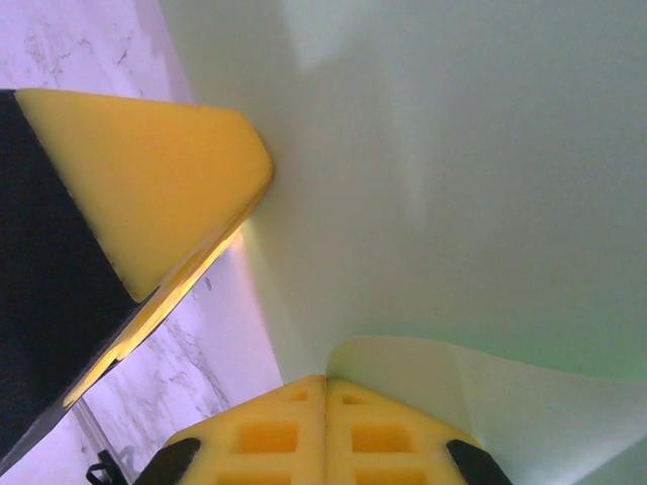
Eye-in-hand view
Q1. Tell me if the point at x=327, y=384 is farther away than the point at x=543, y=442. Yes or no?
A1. yes

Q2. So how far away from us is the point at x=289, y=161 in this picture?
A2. 4 inches

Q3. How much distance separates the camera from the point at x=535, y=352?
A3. 2 inches

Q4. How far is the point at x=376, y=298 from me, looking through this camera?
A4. 3 inches

